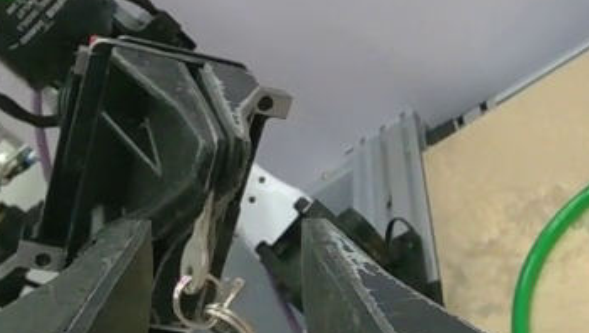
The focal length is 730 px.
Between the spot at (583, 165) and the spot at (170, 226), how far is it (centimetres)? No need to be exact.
51 cm
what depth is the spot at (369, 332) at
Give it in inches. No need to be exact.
4 in
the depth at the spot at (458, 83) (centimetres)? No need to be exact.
84 cm
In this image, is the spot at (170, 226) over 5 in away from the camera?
Yes
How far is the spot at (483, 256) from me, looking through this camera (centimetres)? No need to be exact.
65 cm
